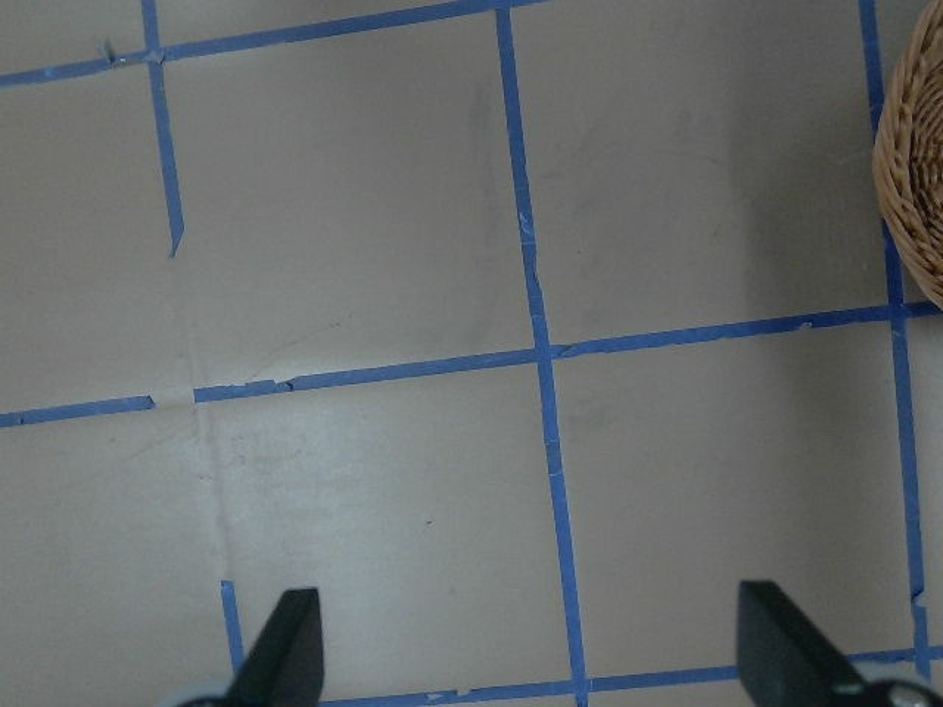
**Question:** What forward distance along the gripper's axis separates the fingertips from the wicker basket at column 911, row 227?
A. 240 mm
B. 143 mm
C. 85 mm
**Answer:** A. 240 mm

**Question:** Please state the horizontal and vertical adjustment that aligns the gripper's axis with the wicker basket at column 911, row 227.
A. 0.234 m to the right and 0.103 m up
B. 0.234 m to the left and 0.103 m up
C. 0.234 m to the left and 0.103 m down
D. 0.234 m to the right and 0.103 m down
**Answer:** A. 0.234 m to the right and 0.103 m up

